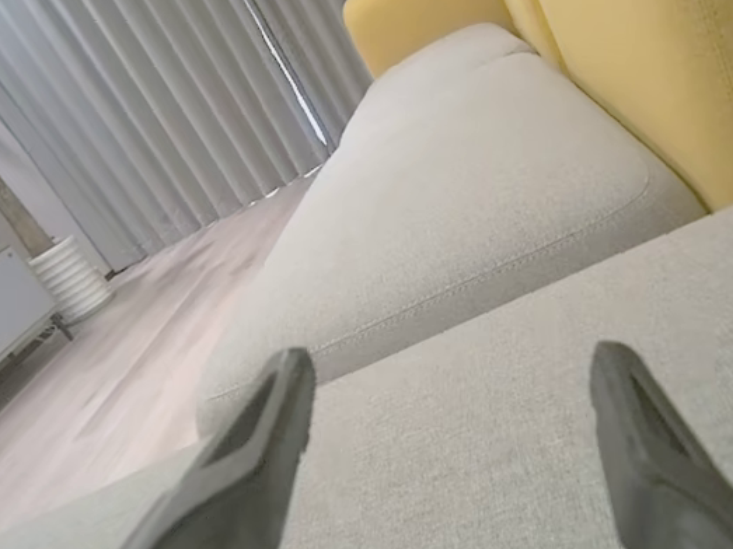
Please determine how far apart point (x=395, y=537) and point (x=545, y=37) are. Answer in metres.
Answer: 1.509 m.
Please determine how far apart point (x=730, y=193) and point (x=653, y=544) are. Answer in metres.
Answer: 0.574 m.
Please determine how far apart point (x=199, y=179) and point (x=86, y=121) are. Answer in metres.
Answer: 0.672 m.
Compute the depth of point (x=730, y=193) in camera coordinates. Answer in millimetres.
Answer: 569 mm.
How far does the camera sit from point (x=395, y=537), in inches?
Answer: 11.5 in.
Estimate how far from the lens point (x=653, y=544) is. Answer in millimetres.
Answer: 78 mm.
